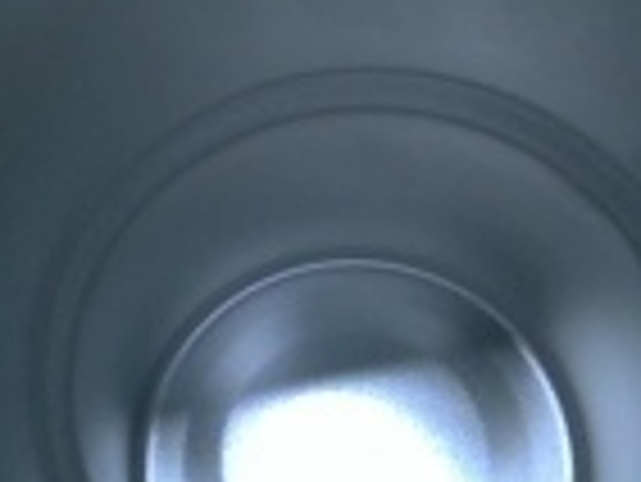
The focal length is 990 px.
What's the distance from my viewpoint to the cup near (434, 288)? 4.8 inches.
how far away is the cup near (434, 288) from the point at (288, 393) 0.9 inches.
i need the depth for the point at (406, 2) 3.7 inches.
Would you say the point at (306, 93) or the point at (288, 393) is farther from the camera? The point at (288, 393).
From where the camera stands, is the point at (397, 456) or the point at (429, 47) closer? The point at (429, 47).
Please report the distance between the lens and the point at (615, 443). 4.1 inches.
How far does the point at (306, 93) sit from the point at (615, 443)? 1.9 inches.
